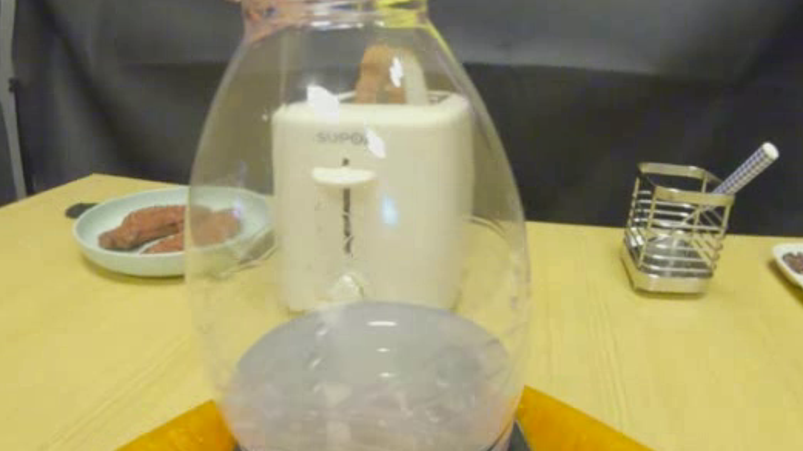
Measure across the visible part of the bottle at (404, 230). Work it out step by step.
Actual size ≈ 5.8 cm
Edge pixels: (188, 230), (524, 230)
Size in pixels = 524 − 188 = 336 px
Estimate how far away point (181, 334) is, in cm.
30.6
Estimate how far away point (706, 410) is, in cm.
19.9
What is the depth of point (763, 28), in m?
0.475
